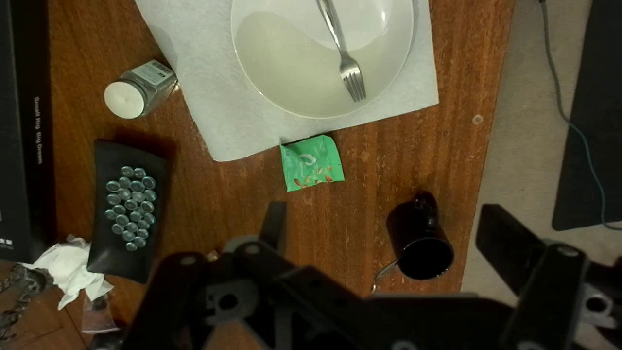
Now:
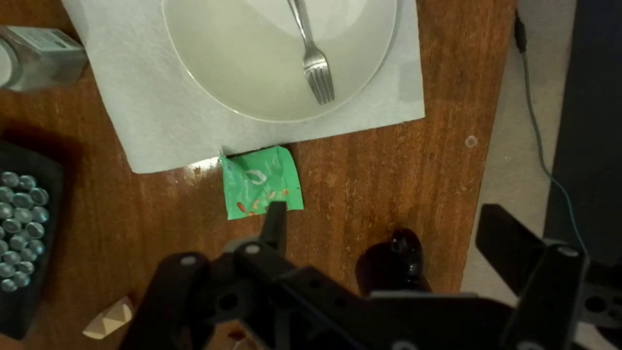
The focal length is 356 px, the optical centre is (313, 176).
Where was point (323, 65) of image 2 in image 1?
[357, 71]
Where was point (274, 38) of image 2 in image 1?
[317, 52]
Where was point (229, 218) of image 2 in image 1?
[288, 190]
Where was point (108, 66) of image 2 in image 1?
[193, 84]
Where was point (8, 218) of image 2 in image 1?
[127, 199]
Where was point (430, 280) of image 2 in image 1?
[445, 228]
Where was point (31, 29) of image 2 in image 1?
[142, 66]
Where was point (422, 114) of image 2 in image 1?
[436, 101]
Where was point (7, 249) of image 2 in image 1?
[128, 221]
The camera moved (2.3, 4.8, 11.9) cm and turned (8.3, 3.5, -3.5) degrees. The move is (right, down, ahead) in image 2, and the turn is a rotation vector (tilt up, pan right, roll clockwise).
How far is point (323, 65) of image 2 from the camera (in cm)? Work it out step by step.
Same point in image 1: (357, 71)
Lens distortion: small
Corrected for the turn = (357, 71) rotated by (-8.3, -3.5, 3.5) degrees = (339, 128)
Disparity in y = 128 - 65 = 63 px
Pixels from centre = 128 - 176 = -48 px
Depth = (focal length * move down - pixels from centre * move ahead) / disparity = (356 * 4.8 - (-48) * 11.9) / 63 = (1708.8 - (-571.2)) / 63 = 2280 / 63 = 36.2 cm
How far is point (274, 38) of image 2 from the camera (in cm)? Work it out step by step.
Same point in image 1: (317, 52)
Lens distortion: small
Corrected for the turn = (317, 52) rotated by (-8.3, -3.5, 3.5) degrees = (301, 107)
Disparity in y = 107 - 38 = 69 px
Pixels from centre = 107 - 176 = -69 px
Depth = (focal length * move down - pixels from centre * move ahead) / disparity = (356 * 4.8 - (-69) * 11.9) / 69 = (1708.8 - (-821.1)) / 69 = 2529.9 / 69 = 36.7 cm
